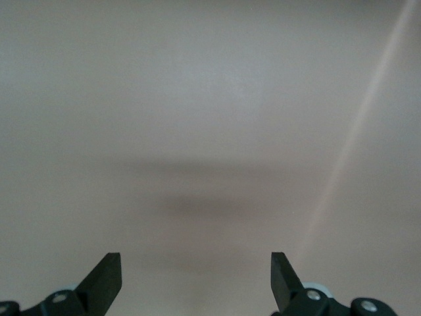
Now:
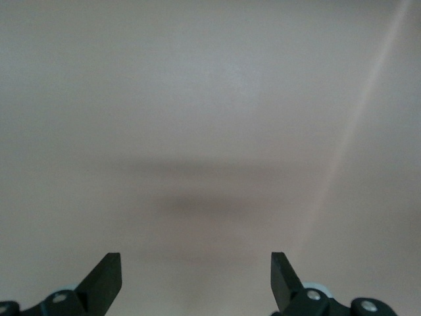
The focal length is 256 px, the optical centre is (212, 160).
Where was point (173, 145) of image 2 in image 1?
[175, 155]
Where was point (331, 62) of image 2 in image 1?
[332, 74]
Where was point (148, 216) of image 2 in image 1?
[151, 225]
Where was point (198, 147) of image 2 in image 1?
[201, 157]
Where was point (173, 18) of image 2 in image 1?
[175, 31]
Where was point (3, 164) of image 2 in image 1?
[8, 174]
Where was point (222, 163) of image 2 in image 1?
[223, 173]
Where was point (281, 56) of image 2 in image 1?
[282, 68]
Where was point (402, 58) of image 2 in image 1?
[402, 70]
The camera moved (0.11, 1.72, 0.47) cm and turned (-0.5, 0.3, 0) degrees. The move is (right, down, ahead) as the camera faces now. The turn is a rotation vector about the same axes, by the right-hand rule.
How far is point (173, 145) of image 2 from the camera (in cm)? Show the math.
In image 1: (175, 155)
Lens distortion: small
Without the rotation = (175, 155) rotated by (0.5, -0.3, 0) degrees = (174, 153)
Disparity in y = 153 - 145 = 8 px, too small to triangulate
Depth by eye ≈ 56.2 cm
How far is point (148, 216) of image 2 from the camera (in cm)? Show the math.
In image 1: (151, 225)
Lens distortion: small
Without the rotation = (151, 225) rotated by (0.5, -0.3, 0) degrees = (150, 223)
Disparity in y = 223 - 216 = 7 px, too small to triangulate
Depth by eye ≈ 59.1 cm
